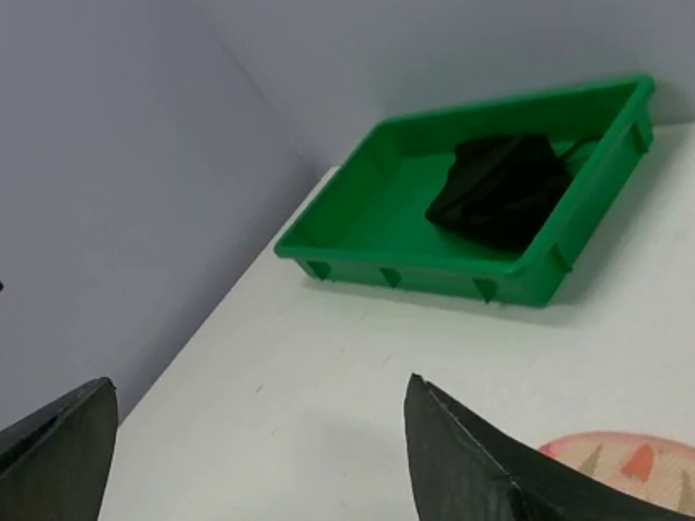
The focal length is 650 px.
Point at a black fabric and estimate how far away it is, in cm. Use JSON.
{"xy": [505, 184], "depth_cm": 62.1}
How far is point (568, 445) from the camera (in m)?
0.41
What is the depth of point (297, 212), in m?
0.99
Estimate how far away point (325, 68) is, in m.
0.86
